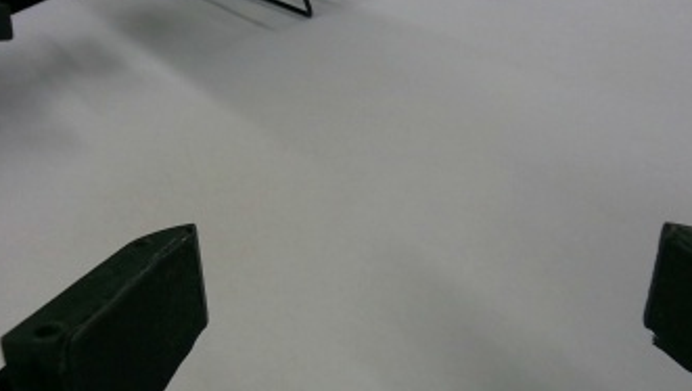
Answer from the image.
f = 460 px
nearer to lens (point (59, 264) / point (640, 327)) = point (640, 327)
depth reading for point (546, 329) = 15.4 centimetres
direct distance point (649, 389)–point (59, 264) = 26.0 centimetres
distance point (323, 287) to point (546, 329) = 8.8 centimetres
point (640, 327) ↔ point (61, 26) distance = 51.8 centimetres
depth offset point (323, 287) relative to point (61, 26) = -26.1 centimetres
